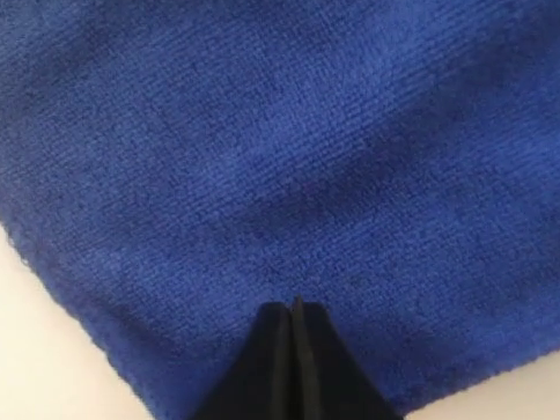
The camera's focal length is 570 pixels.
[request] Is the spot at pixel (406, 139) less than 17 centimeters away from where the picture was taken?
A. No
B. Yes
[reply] B.
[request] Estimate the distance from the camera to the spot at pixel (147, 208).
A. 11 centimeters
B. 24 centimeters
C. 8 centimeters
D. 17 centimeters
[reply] A.
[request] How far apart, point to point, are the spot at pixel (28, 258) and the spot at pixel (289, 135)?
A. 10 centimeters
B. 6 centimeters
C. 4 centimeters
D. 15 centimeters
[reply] B.
